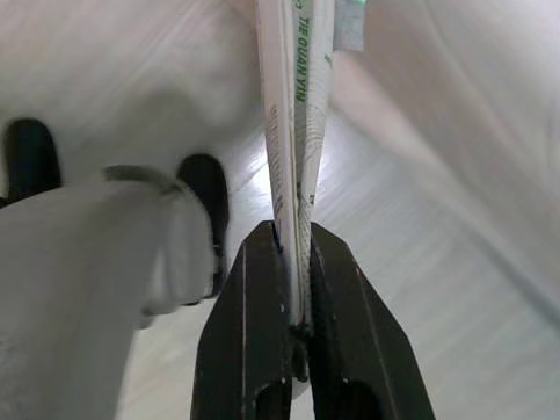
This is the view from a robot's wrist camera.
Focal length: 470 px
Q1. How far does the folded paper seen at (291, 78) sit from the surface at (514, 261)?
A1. 26.3 inches

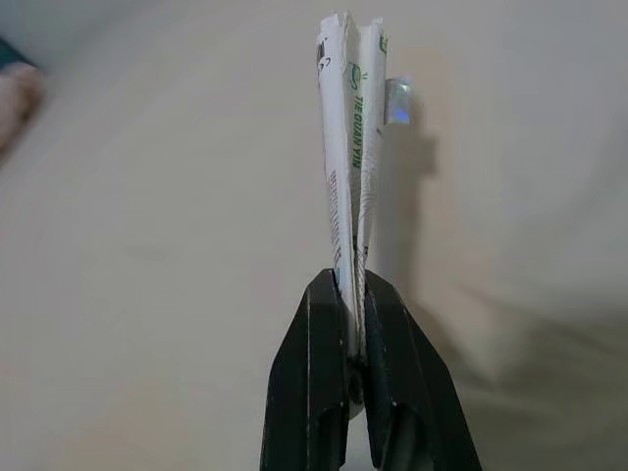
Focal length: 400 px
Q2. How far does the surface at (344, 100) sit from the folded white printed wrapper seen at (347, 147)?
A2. 0.7 inches

